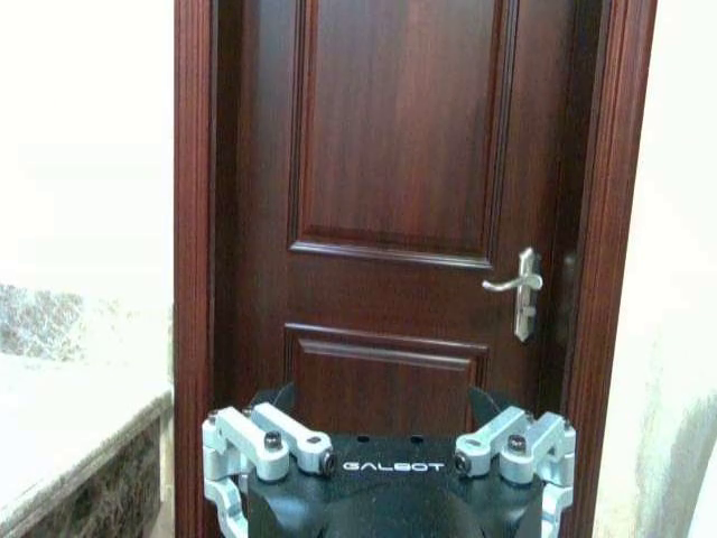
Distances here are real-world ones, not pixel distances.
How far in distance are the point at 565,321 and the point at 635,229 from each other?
6.32 inches

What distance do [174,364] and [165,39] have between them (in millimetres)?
439

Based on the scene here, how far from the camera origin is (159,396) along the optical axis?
2.114ft

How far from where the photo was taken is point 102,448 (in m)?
0.509

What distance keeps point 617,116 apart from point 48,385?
3.292 ft

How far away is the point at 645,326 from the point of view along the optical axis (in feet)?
2.044

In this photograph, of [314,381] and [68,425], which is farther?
[314,381]

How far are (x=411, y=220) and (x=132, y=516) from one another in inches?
25.00

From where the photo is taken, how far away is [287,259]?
2.460 feet

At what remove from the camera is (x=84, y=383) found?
2.089 feet

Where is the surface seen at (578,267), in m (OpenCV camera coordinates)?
(0.377, -0.008, 0.629)

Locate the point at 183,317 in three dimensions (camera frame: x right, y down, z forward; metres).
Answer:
(-0.320, 0.060, 0.660)

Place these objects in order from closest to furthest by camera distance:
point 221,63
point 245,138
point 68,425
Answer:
point 68,425, point 221,63, point 245,138

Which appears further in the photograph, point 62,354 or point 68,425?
point 62,354

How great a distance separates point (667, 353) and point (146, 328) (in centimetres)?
92.4

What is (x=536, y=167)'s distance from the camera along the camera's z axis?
70.5 centimetres

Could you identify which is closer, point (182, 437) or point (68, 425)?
point (68, 425)

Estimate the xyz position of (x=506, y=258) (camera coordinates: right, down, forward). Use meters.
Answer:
(0.289, -0.022, 0.722)

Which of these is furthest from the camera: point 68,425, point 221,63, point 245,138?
point 245,138

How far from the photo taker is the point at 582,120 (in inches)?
25.26

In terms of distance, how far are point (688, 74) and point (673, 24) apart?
0.065 m

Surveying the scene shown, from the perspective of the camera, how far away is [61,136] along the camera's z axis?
2.214 ft

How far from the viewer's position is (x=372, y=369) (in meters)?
0.753
